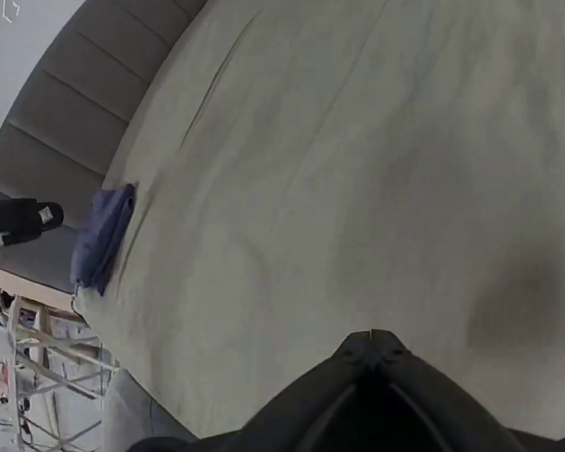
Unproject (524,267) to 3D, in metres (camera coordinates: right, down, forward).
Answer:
(0.105, 0.021, 0.106)

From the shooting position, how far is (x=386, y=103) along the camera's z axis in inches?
7.54

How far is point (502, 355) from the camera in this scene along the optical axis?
0.336 feet

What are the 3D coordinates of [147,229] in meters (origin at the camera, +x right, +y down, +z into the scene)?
(-0.185, 0.006, 0.404)

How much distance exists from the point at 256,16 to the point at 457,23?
1.254 feet

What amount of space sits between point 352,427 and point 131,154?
2.245 ft

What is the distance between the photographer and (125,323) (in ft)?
1.267

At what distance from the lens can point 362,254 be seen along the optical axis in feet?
0.558

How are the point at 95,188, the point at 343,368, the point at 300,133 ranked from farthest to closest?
the point at 95,188 → the point at 300,133 → the point at 343,368

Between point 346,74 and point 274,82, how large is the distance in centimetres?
9.7

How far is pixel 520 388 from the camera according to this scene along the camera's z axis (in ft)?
0.303

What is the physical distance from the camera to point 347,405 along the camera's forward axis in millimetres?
72

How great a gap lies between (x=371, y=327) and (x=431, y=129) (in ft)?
0.391

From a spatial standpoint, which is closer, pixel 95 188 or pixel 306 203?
pixel 306 203

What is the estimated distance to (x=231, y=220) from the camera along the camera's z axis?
0.269 metres

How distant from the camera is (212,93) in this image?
40.9 cm

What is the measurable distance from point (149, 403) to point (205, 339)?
15.0cm

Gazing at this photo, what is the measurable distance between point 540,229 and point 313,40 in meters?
0.283

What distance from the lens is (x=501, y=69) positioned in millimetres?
137

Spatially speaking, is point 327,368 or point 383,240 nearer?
point 327,368

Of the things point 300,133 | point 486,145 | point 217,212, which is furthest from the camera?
point 217,212

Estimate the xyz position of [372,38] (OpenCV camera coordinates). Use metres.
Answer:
(0.069, -0.161, 0.225)

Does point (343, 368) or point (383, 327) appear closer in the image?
point (343, 368)
